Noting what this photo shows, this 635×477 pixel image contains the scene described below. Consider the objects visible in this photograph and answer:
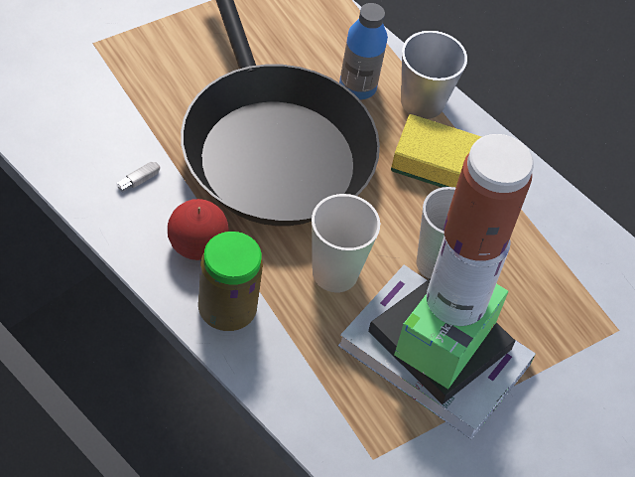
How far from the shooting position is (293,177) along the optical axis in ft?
5.661

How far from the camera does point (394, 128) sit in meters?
1.792

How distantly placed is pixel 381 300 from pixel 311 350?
0.099m

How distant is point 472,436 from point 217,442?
3.419 feet

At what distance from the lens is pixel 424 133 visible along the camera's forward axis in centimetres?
174.3

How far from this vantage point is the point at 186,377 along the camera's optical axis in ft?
8.504

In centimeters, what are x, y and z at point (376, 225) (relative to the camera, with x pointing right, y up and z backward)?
(6.6, 1.5, -158.0)

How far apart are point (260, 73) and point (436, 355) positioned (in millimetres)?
470

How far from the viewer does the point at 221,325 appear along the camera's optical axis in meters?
1.581

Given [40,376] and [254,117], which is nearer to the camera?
[40,376]

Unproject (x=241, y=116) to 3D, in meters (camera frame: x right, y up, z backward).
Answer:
(-0.095, 0.152, -1.771)

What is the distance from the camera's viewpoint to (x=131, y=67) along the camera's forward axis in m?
1.804

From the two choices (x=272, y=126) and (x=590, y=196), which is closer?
(x=272, y=126)

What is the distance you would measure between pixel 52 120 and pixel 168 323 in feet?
1.058

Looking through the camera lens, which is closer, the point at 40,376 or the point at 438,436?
the point at 40,376

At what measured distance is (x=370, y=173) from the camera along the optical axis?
5.551 ft

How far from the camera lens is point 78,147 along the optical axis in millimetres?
1722
